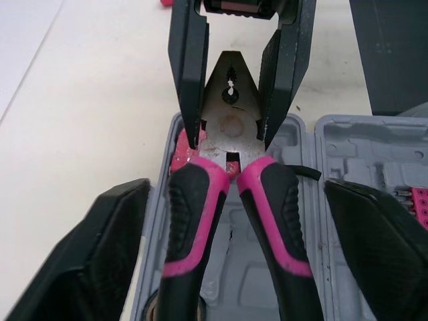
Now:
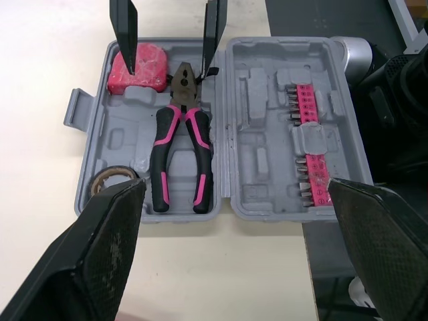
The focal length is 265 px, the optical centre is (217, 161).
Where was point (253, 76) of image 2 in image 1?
[351, 170]
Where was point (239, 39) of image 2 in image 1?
[332, 118]
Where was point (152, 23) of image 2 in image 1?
hidden
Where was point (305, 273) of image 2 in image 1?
out of view
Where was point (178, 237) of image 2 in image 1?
out of view
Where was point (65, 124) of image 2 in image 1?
hidden
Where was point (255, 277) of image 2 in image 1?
out of view
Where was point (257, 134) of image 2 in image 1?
hidden
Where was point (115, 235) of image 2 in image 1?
on the gripper
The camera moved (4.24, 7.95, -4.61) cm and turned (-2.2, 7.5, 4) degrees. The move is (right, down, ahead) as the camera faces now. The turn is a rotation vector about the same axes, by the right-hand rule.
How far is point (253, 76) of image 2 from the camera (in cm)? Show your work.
Match in image 1: (351, 170)
Lens distortion: small
With the camera's turn undone = (351, 170) rotated by (2.2, -7.5, -4) degrees = (310, 152)
Shift in y = 152 − 76 = 76 px
Pixels from centre = 152 − 161 = -9 px
Depth = (focal length × move down − pixels from centre × move ahead) / shift = (265 × 7.95 − (-9) × (-4.61)) / 76 = (2106.75 − 41.49) / 76 = 2065.26 / 76 = 27.2 cm
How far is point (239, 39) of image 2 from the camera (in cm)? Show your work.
Match in image 1: (332, 118)
Lens distortion: small
With the camera's turn undone = (332, 118) rotated by (2.2, -7.5, -4) degrees = (290, 103)
Shift in y = 103 − 39 = 64 px
Pixels from centre = 103 − 161 = -58 px
Depth = (focal length × move down − pixels from centre × move ahead) / shift = (265 × 7.95 − (-58) × (-4.61)) / 64 = (2106.75 − 267.38) / 64 = 1839.37 / 64 = 28.7 cm
